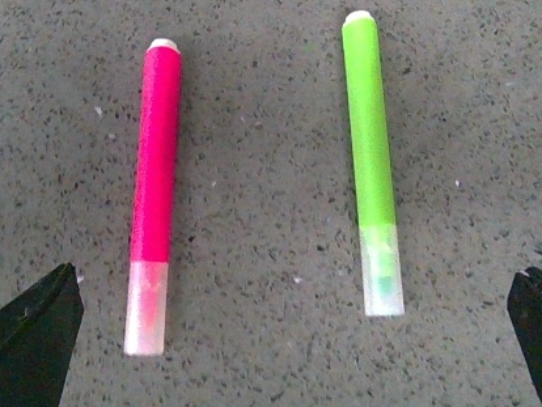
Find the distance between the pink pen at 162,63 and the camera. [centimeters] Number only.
22.2
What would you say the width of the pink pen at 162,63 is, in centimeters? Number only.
1.5
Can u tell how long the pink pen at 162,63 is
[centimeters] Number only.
12.9
